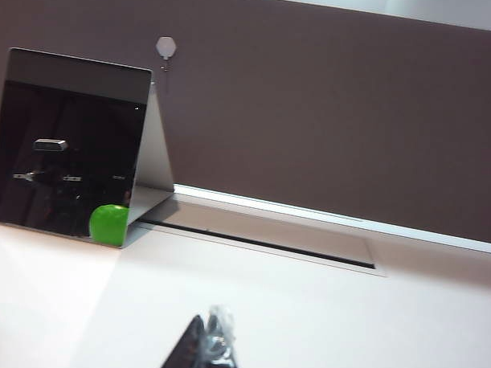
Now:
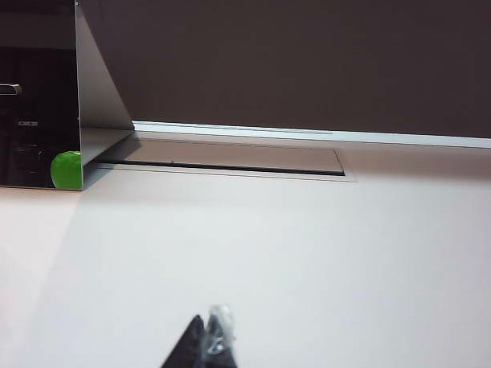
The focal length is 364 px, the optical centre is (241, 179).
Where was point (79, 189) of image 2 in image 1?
[120, 246]
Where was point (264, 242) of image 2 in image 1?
[291, 329]
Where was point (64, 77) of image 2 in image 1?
[128, 144]
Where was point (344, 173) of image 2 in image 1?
[374, 266]
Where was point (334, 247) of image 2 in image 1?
[361, 346]
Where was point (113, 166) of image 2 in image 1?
[153, 227]
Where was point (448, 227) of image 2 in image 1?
[478, 341]
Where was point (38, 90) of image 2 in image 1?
[103, 152]
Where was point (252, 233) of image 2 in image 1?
[279, 317]
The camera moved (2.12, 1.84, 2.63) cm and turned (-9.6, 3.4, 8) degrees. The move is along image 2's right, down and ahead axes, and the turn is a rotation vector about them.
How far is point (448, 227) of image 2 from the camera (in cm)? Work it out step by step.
Same point in image 1: (478, 341)
Lens distortion: small
Without the rotation = (478, 341) rotated by (9.6, -3.4, -8) degrees = (452, 239)
Disparity in y = 239 - 227 = 12 px
Pixels from centre = 239 - 179 = 60 px
Depth = (focal length * move down - pixels from centre * move ahead) / disparity = (364 * 1.84 - 60 * 2.63) / 12 = (669.76 - 157.8) / 12 = 511.96 / 12 = 42.7 cm
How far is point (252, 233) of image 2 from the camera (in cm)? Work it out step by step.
Same point in image 1: (279, 317)
Lens distortion: small
Without the rotation = (279, 317) rotated by (9.6, -3.4, -8) degrees = (270, 246)
Disparity in x = 270 - 252 = 18 px
Pixels from centre = 270 - 241 = 29 px
Depth = (focal length * move right - pixels from centre * move ahead) / disparity = (364 * 2.12 - 29 * 2.63) / 18 = (771.68 - 76.27) / 18 = 695.41 / 18 = 38.6 cm
